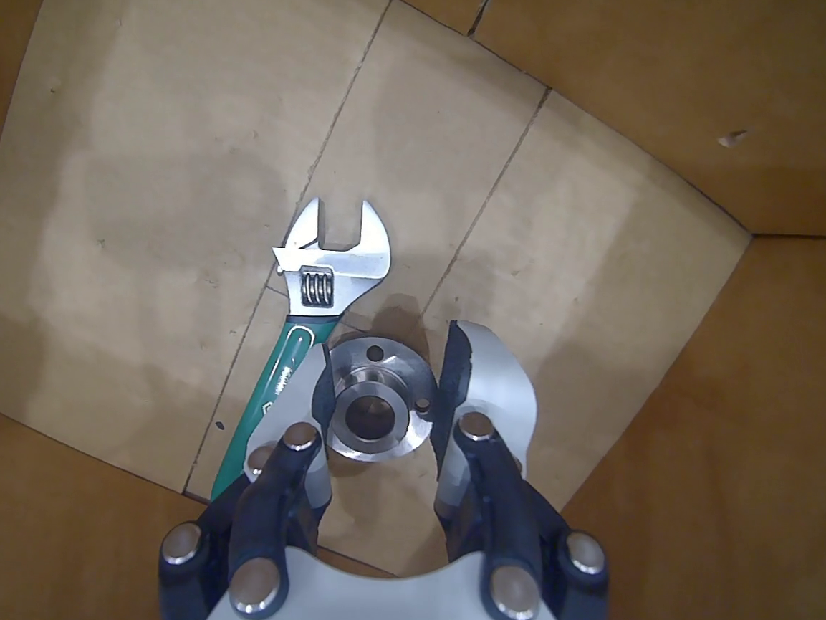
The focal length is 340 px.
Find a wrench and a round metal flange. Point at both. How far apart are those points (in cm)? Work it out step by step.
Wrench: pixel (324, 282), depth ≈ 13.2 cm
Round metal flange: pixel (385, 385), depth ≈ 12.2 cm
Gap across the image ≈ 4.5 cm
Depth gap = 13.2 - 12.2 = 1.0 cm
Total distance = sqrt(gap across the image^2 + depth gap^2) = sqrt(4.5^2 + 1.0^2) = 4.6 cm
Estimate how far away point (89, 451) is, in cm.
15.0
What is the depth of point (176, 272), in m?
0.130
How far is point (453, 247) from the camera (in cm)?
13.2
